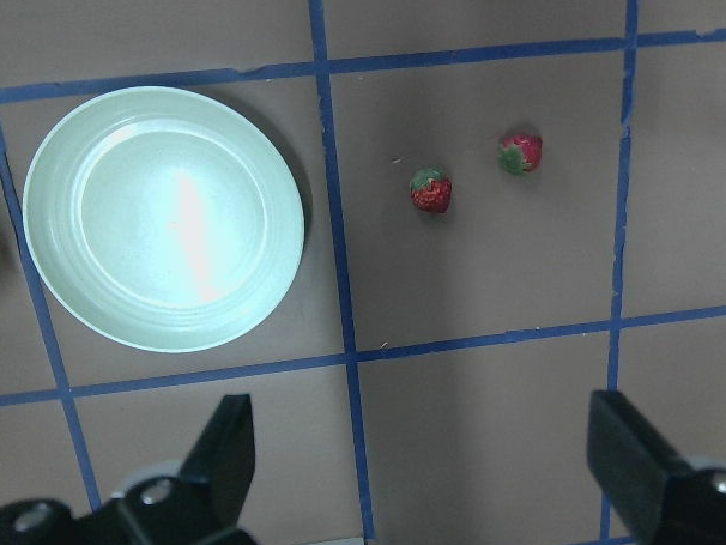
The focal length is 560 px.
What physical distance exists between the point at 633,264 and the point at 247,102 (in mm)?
348

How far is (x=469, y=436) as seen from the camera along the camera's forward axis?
0.52 meters

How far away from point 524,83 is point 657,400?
12.79 inches

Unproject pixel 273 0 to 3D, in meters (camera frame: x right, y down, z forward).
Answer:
(-0.063, -0.192, 0.396)

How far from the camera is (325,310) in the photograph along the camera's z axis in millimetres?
469

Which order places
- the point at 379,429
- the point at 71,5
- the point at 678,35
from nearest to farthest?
the point at 71,5
the point at 678,35
the point at 379,429

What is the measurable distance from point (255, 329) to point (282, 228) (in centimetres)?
9.4

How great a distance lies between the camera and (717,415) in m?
0.54

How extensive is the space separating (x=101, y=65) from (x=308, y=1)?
153 millimetres

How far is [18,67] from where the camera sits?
0.40 metres

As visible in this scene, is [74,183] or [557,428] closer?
[74,183]

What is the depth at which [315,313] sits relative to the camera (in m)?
0.47

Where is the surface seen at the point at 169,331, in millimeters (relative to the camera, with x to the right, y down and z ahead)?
(-152, 46, 447)

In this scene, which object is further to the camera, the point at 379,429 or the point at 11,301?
the point at 379,429

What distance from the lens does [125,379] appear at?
473 mm

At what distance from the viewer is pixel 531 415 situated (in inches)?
20.39

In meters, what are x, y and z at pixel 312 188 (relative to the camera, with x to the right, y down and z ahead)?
(-0.040, -0.065, 0.438)

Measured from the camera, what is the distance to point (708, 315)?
503 mm

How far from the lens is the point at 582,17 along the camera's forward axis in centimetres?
41.5

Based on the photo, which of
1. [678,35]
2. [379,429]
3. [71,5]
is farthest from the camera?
[379,429]

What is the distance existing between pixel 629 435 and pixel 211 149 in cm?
36.4

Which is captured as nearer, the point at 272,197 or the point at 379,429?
the point at 272,197

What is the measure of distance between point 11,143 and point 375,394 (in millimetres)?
345
